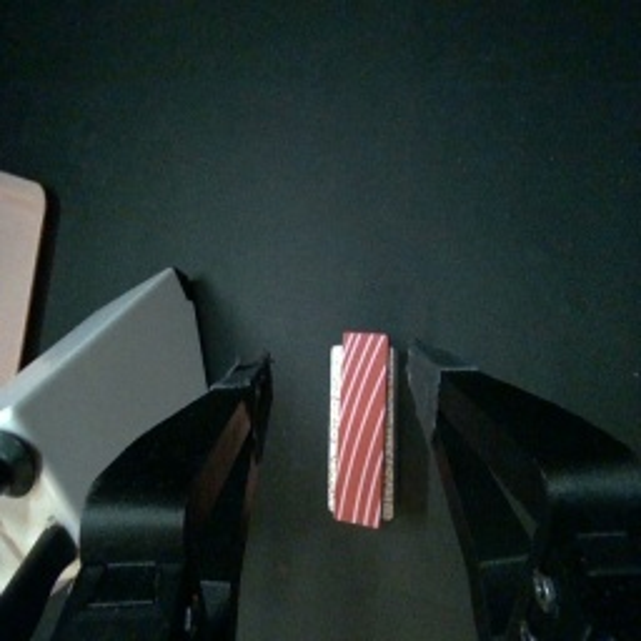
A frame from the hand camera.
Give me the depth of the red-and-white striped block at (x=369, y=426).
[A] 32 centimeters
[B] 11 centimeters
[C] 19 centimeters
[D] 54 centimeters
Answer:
C
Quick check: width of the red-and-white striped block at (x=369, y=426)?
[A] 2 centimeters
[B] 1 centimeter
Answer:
A
